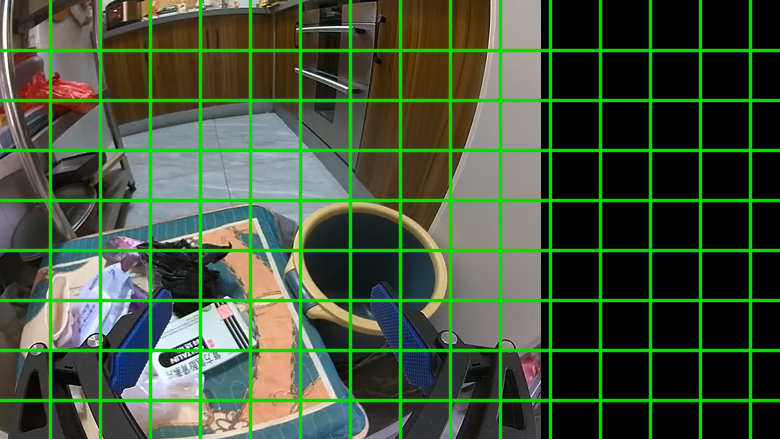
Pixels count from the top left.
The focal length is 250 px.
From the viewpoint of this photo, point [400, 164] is 58.5cm away.
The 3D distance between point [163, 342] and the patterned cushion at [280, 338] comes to 14.5cm.
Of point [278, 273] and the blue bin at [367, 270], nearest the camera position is point [278, 273].
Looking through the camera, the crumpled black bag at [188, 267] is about 28.3cm away.
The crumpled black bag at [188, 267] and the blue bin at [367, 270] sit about 38.2cm from each other.
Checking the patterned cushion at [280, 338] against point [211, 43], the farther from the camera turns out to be point [211, 43].
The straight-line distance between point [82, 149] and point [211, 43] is 100.3cm.
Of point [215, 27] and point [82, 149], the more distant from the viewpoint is point [215, 27].
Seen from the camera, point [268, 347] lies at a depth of 27.6cm.
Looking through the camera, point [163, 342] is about 24.7cm away.
